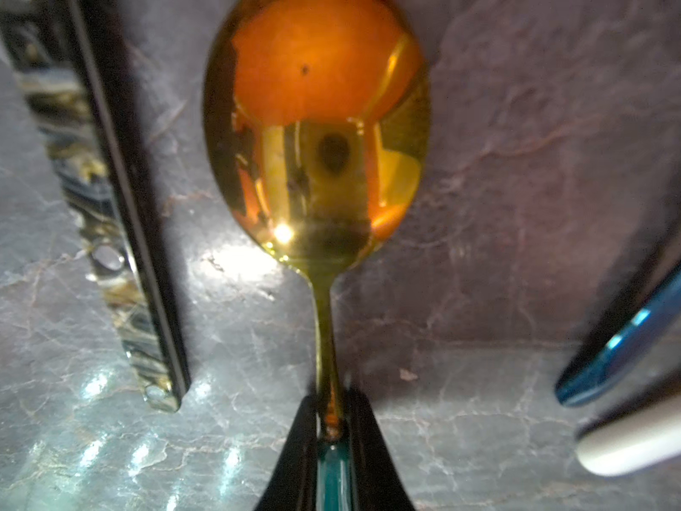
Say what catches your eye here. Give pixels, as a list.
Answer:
- gold spoon (319, 146)

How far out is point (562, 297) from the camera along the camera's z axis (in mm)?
73

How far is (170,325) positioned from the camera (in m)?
0.079

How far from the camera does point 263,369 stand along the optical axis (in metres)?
0.091

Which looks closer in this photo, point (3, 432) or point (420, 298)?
point (420, 298)

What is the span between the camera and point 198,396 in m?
0.100

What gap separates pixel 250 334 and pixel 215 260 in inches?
0.95

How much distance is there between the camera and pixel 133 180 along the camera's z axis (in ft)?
0.201

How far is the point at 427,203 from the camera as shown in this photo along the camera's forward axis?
6.3cm

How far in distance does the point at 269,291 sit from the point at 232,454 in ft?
0.268

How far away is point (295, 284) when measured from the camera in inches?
2.95

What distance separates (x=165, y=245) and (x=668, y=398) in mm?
145

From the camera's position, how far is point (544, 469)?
10.8 cm

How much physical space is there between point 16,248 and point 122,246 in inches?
1.69

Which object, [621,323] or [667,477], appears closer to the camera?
[621,323]

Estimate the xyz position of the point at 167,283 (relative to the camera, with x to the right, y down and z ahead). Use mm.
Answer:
(-48, 7, 77)

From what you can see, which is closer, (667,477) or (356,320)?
(356,320)

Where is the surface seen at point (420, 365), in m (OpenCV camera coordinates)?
(0.024, 0.031, 0.087)
